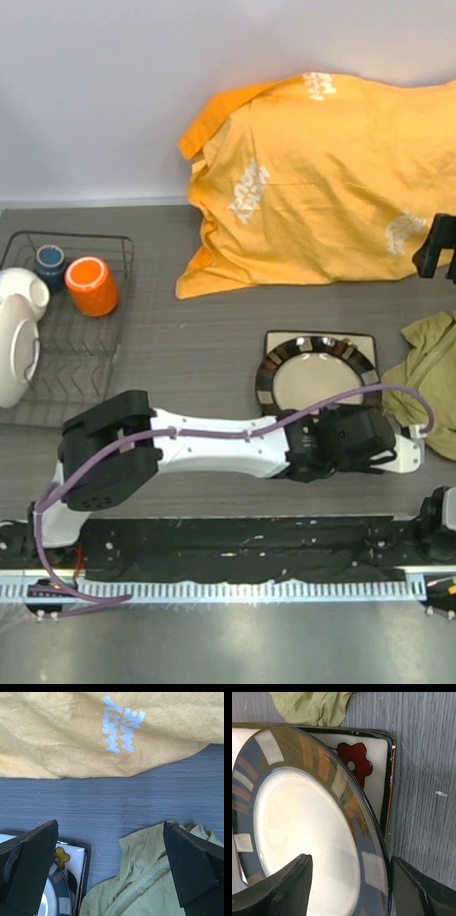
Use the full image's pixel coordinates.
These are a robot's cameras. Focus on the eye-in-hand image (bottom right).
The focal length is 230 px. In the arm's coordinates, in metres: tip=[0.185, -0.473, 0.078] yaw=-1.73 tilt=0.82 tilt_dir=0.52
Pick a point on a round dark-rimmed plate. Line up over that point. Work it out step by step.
Round dark-rimmed plate: pixel (309, 843)
Going straight down, the gripper lands at: (361, 853)
Gap right in the picture ≈ -0.068 m
Gap up in the picture ≈ -0.010 m, after correcting for the viewing angle (in raw pixels, the point is above the landing spot)
Picture right, in the arm's axes = (cos(yaw), sin(yaw)) = (cos(-1.73), sin(-1.73)) = (-0.159, -0.987)
Picture up, in the arm's axes = (-sin(yaw), cos(yaw)) = (0.987, -0.159)
Move = gap right × picture right + gap up × picture up = -0.068 × (-0.159, -0.987) + (-0.010) × (0.987, -0.159) = (0.001, 0.069) m
New position = tip + move = (0.185, -0.473) + (0.001, 0.069) = (0.186, -0.404) m
Length of the move = √(0.001² + 0.069²) = 0.069 m
Lined up already (within 0.02 m)? 0.069 ≥ 0.02, so no
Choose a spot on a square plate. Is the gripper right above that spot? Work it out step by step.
Square plate: pixel (361, 756)
Going straight down, the gripper lands at: (361, 853)
Gap right in the picture ≈ -0.017 m
Gap up in the picture ≈ 0.067 m
Picture right, in the arm's axes = (cos(yaw), sin(yaw)) = (cos(-1.73), sin(-1.73)) = (-0.159, -0.987)
Picture up, in the arm's axes = (-sin(yaw), cos(yaw)) = (0.987, -0.159)
Move = gap right × picture right + gap up × picture up = -0.017 × (-0.159, -0.987) + 0.067 × (0.987, -0.159) = (0.069, 0.006) m
New position = tip + move = (0.185, -0.473) + (0.069, 0.006) = (0.254, -0.467) m
Length of the move = √(0.069² + 0.006²) = 0.069 m
Lined up (within 0.02 m)? 0.069 ≥ 0.02, so no
